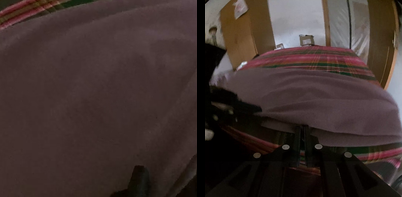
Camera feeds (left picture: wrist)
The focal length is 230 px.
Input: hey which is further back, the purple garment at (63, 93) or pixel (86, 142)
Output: purple garment at (63, 93)
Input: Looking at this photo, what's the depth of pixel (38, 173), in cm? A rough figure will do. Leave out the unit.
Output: 12
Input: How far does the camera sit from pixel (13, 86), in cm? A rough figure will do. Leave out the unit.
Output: 16
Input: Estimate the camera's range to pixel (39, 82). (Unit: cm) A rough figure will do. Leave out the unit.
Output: 16
